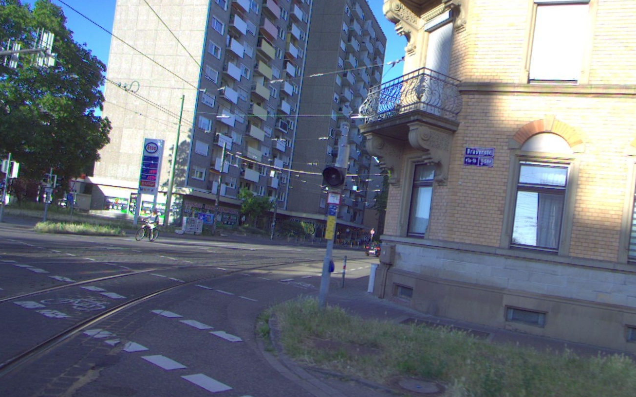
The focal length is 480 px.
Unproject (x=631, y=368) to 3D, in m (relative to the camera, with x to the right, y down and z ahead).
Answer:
(4.84, 2.52, 6.77)

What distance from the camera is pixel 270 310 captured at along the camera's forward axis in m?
9.34

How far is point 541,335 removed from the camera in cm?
940

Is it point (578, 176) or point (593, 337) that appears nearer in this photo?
point (593, 337)

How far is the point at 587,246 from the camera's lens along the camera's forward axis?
30.5 feet

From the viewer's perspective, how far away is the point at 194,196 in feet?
178

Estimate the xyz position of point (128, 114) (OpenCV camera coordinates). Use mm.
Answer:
(-21436, -9191, 58893)

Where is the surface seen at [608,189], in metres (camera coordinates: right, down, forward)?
(5.94, -0.20, 9.28)

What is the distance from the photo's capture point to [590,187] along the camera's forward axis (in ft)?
30.9

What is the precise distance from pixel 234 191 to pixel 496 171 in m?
55.8

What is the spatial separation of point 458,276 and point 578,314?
8.42 ft

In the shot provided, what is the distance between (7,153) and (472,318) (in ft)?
119

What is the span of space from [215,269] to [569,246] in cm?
1103

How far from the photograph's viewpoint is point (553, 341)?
9.17 meters

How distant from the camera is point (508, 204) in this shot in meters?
10.1

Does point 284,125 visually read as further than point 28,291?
Yes

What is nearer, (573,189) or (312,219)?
(573,189)

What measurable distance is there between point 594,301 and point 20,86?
129 feet

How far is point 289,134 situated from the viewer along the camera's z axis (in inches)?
3033

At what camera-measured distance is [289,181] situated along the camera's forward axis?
256 ft

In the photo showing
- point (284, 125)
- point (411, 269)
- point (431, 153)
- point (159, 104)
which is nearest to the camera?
point (431, 153)

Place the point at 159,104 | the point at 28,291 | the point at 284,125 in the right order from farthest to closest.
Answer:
the point at 284,125 → the point at 159,104 → the point at 28,291

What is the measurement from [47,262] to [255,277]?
5678mm
